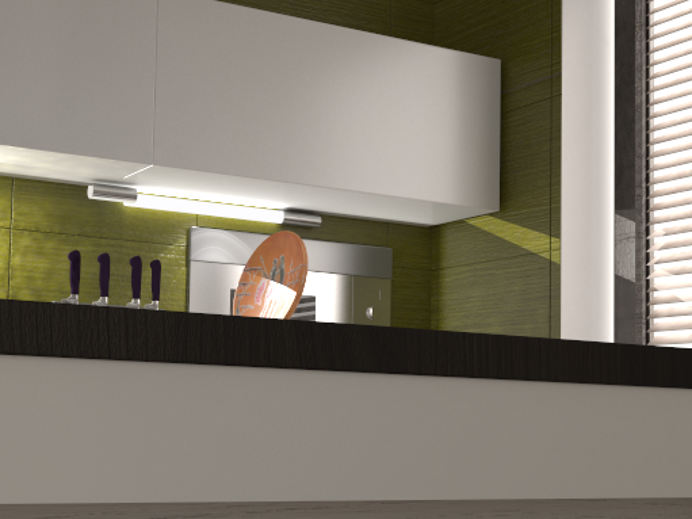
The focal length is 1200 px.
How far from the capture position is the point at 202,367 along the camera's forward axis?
1235 mm

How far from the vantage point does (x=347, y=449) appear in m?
1.32

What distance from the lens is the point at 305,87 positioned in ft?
10.2

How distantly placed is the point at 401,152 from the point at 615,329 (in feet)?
2.42

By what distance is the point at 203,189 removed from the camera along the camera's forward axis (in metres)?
3.14

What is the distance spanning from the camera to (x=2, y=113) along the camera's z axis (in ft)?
8.75

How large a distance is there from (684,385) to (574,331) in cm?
163

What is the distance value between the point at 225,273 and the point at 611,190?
1070mm

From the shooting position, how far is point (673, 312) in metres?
3.15

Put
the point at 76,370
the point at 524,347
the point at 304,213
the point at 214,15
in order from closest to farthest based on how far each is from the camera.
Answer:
the point at 76,370, the point at 524,347, the point at 214,15, the point at 304,213

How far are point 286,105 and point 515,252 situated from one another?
78 centimetres

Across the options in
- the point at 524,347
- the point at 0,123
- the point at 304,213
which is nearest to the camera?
the point at 524,347

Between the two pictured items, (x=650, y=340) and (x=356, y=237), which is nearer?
(x=650, y=340)

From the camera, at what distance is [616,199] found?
3.30 metres

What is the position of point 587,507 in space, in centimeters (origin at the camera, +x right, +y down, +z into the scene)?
(35, 36, 178)

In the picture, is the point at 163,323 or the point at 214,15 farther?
the point at 214,15

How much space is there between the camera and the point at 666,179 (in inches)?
126

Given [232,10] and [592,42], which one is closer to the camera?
[232,10]

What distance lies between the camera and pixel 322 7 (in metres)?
3.58

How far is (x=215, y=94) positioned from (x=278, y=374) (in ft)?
5.86

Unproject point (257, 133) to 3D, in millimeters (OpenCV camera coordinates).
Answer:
(-222, -314, 3025)

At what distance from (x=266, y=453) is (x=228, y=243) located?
2.07 m

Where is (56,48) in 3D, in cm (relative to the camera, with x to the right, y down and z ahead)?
(-67, -49, 276)
